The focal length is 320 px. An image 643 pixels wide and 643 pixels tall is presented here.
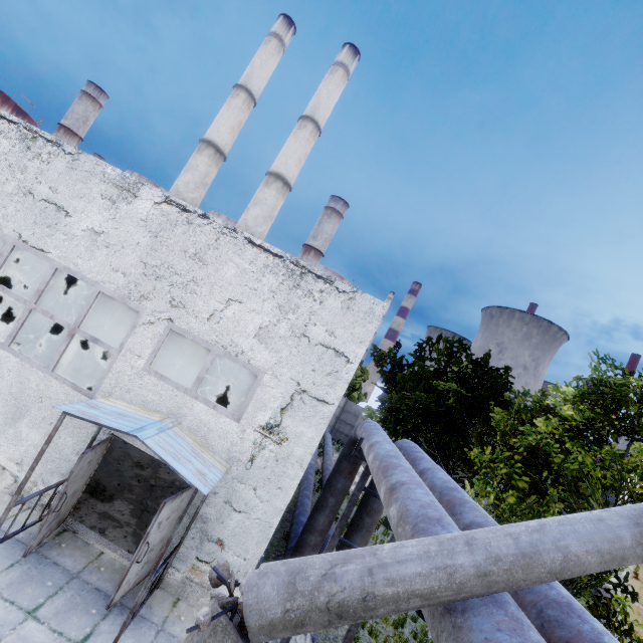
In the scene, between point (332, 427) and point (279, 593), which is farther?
point (332, 427)

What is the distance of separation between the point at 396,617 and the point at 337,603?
1149 cm

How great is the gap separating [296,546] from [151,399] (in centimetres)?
494

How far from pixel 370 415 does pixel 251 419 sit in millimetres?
7820

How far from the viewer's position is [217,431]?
295 inches

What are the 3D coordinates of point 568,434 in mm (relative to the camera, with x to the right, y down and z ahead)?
(5772, 2645, 7523)

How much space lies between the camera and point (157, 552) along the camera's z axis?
22.9ft

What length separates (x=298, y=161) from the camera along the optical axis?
2916 centimetres

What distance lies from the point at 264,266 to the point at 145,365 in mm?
3729

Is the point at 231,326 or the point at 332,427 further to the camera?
the point at 332,427

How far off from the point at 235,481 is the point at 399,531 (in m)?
5.35

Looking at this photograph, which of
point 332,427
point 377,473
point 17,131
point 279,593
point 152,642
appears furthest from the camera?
point 332,427

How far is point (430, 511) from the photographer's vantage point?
301 centimetres

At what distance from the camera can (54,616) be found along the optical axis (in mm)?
5621

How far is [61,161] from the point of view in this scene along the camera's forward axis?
8.36 m

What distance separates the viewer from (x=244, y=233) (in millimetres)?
8031

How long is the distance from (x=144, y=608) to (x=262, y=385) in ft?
16.3

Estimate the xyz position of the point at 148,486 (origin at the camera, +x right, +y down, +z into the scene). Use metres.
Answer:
(-5.37, 5.12, 9.96)

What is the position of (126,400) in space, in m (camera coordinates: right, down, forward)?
(-4.63, 1.87, 7.62)

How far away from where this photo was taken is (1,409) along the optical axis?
766 cm

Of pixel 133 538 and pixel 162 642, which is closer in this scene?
pixel 162 642

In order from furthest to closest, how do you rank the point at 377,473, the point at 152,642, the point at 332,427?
the point at 332,427 > the point at 152,642 > the point at 377,473

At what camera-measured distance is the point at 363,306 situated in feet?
25.4
